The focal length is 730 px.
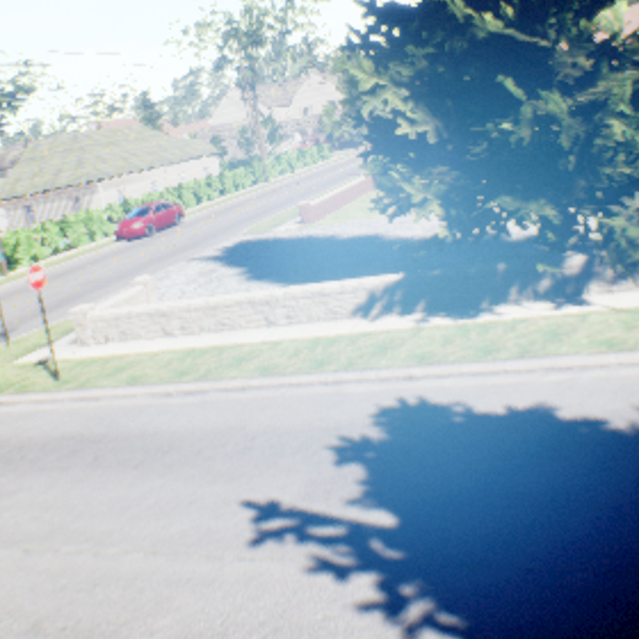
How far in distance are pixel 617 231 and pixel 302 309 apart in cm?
603

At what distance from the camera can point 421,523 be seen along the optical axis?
760cm

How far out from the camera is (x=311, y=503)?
27.5ft

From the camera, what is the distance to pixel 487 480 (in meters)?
8.11

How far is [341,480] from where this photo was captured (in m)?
8.73

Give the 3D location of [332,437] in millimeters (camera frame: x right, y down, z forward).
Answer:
(127, 1393, 9880)

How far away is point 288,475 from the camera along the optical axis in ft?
29.8

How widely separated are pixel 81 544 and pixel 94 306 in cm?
928

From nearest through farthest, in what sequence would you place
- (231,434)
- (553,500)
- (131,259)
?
(553,500) → (231,434) → (131,259)

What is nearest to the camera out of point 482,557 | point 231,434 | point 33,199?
point 482,557

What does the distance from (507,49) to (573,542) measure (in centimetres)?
810

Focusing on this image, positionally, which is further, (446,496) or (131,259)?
(131,259)

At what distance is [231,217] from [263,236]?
10868 millimetres

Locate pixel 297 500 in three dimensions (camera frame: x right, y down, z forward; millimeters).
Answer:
(-265, 1852, 8488)

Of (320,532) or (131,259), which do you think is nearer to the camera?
(320,532)

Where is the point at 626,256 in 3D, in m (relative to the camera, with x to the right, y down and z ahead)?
(5.10, -1.14, 12.58)

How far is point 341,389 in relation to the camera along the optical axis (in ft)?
37.6

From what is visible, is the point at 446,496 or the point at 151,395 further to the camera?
the point at 151,395

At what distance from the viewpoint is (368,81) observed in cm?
1186

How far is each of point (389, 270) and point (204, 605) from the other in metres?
12.4

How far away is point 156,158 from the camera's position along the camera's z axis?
64887mm

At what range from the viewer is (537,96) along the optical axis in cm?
1274

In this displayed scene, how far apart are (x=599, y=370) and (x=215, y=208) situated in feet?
131
